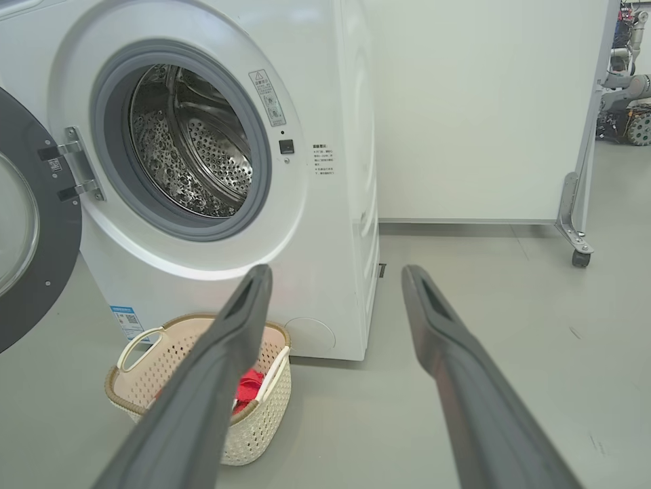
**Now determine: the spot at x=51, y=295 or the spot at x=137, y=224, which is farther from the camera? Answer in JSON.**
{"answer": "spot at x=137, y=224"}

**distance from camera to the spot at x=386, y=365 (centimetres)? Answer in JSON.**
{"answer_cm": 72.8}

**Camera-to-spot at x=127, y=310 range (centimetres)? Answer in JSON.**
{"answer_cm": 77.0}

